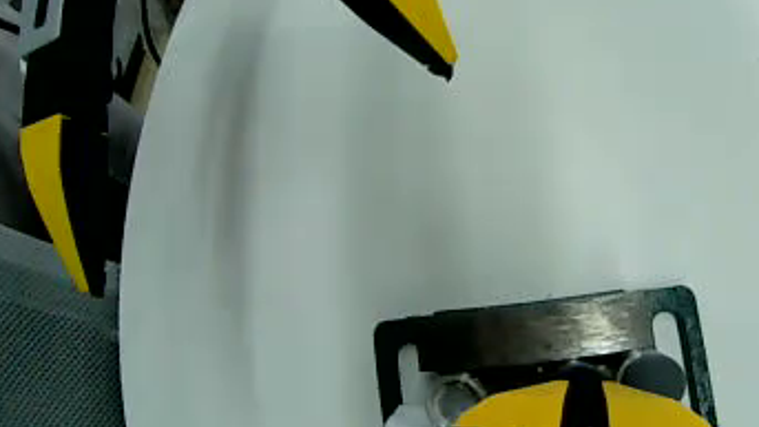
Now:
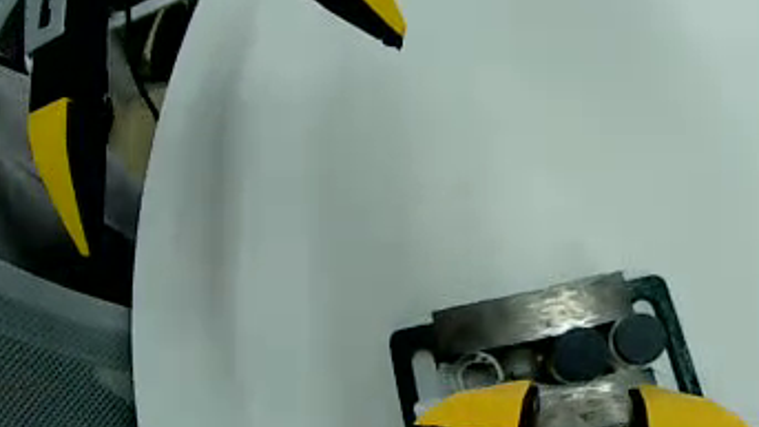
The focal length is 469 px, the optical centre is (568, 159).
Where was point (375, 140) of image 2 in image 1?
[386, 101]
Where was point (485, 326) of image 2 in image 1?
[477, 339]
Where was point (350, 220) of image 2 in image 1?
[351, 190]
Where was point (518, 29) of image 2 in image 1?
out of view
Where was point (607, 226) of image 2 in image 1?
[637, 224]
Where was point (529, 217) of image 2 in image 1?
[550, 205]
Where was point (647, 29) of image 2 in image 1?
out of view
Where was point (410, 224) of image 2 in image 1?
[415, 201]
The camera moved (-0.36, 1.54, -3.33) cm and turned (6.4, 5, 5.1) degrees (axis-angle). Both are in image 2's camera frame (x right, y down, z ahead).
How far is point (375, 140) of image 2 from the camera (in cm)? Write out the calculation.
Match in image 1: (386, 101)
Lens distortion: too large to triangulate
Estimated depth ≈ 25.5 cm
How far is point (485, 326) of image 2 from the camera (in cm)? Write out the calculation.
Match in image 1: (477, 339)
Lens distortion: too large to triangulate
Estimated depth ≈ 17.0 cm
